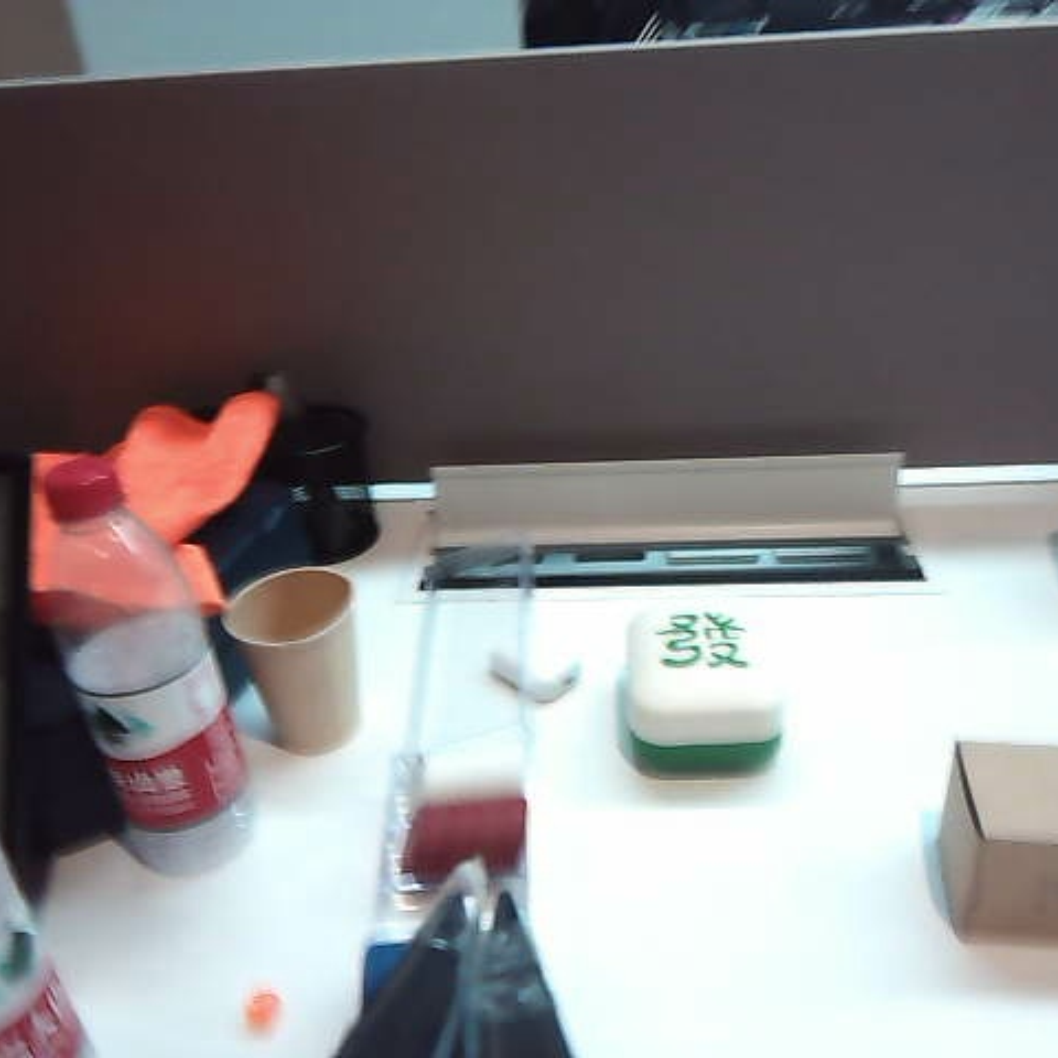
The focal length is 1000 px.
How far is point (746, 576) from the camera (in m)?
0.731
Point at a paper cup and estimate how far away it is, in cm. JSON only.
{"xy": [292, 618], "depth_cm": 60.2}
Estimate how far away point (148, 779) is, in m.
0.488
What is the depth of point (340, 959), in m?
0.479
